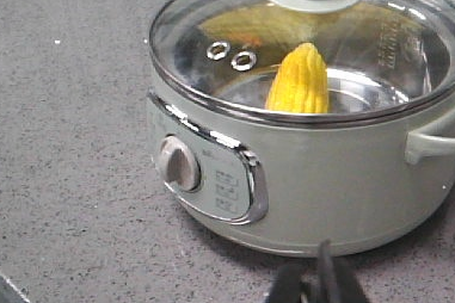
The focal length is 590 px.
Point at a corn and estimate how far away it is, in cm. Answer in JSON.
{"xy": [299, 88], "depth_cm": 45.2}
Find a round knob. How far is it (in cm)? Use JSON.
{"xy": [177, 160], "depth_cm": 38.8}
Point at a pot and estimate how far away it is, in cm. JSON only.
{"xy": [282, 181], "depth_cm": 36.6}
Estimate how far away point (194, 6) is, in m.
0.473
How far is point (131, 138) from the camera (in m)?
0.555
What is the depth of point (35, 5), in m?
0.778
